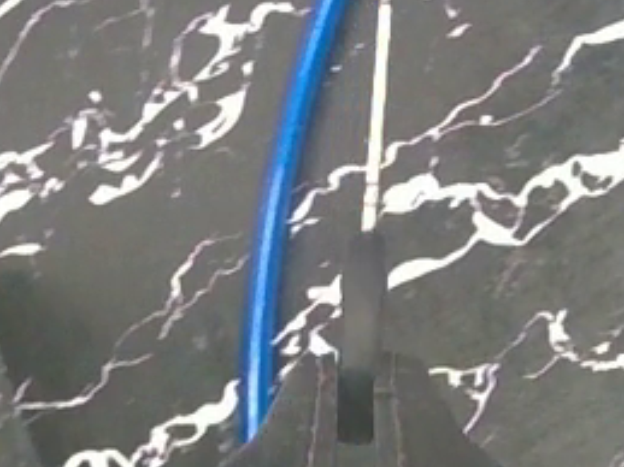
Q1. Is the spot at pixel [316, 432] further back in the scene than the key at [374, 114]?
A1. Nope

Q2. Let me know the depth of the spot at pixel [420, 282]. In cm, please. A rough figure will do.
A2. 37cm

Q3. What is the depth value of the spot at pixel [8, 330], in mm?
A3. 445mm

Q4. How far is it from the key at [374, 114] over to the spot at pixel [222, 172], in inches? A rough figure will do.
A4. 3in

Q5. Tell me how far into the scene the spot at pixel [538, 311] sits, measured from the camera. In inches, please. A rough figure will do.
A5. 14in

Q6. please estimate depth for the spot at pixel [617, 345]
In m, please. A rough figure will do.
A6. 0.34m

